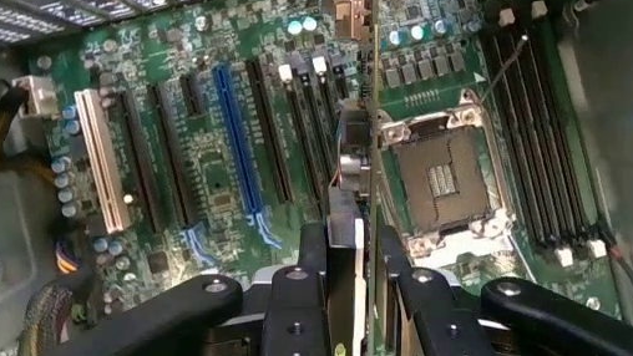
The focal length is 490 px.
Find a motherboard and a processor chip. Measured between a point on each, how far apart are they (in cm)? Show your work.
Motherboard: pixel (193, 138), depth ≈ 30.2 cm
Processor chip: pixel (440, 168), depth ≈ 30.2 cm
Offset in the image plane ≈ 15.3 cm
Depth offset = 30.2 − 30.2 = 0.0 cm
Total distance = √(offset in the image plane² + depth offset²) = √(15.3² + 0.0²) = 15.3 cm
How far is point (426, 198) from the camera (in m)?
0.300
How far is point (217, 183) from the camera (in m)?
0.300
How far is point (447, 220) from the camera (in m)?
0.300
